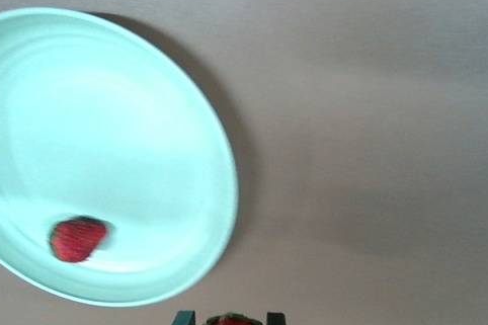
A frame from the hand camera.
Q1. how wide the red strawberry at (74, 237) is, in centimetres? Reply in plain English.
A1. The width across the red strawberry at (74, 237) works out to 3.0 cm.

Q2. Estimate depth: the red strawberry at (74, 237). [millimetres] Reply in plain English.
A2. Seen from the camera, the red strawberry at (74, 237) lies at a depth of 267 mm.

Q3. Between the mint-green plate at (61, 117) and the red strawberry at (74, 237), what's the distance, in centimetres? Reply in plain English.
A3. In the real scene, the mint-green plate at (61, 117) and the red strawberry at (74, 237) are separated by 8.0 cm, point to point.

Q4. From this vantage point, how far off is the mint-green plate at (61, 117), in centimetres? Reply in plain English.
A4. In this image, the depth of the mint-green plate at (61, 117) is roughly 25.1 cm.

